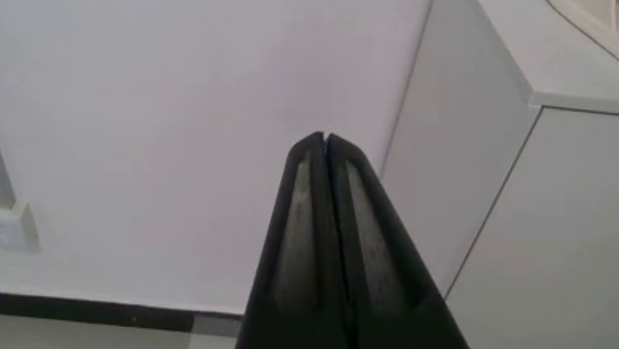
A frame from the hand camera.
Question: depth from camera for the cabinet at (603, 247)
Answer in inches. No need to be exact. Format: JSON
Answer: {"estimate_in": 14}

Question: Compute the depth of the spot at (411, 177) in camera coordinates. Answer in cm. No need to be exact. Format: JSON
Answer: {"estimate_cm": 49}

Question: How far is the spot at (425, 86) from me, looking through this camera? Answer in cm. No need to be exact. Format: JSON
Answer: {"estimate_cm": 47}

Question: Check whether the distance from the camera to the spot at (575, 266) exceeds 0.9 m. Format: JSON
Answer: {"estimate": false}

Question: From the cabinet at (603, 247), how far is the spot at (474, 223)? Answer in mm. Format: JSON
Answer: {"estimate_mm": 95}

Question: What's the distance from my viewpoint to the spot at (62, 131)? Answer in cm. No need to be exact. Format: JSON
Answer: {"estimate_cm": 56}

